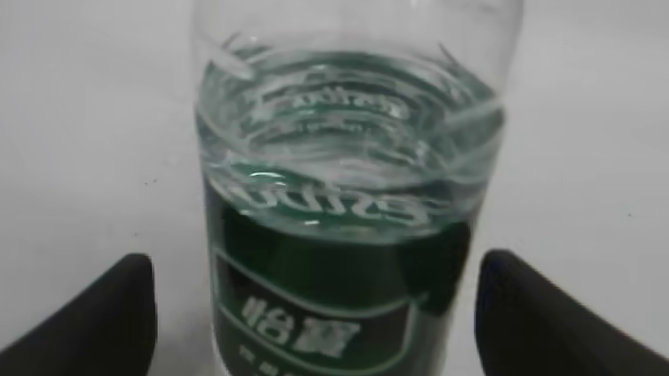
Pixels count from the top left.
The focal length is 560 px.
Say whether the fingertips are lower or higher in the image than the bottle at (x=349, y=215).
Lower.
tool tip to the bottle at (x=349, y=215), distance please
About 3.4cm.
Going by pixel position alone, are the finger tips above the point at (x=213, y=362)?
Yes.
